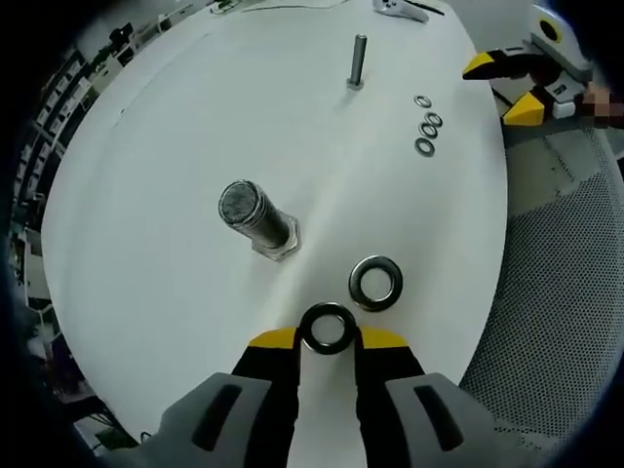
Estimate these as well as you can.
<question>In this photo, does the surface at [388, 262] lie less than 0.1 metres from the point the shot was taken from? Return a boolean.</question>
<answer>False</answer>
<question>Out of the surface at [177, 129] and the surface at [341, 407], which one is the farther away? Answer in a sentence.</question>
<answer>It's the surface at [177, 129].</answer>
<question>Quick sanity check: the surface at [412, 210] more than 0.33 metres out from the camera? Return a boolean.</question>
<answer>False</answer>
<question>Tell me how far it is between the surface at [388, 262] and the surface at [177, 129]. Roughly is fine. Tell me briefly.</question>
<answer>Close to 0.24 metres.</answer>
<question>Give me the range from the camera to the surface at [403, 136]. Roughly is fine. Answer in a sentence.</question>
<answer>Its depth is about 0.15 metres.</answer>
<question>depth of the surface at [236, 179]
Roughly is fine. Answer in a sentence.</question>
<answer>Its depth is about 0.14 metres.</answer>
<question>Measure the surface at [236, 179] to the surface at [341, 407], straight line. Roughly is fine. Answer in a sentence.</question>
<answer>That's roughly 0.19 metres.</answer>
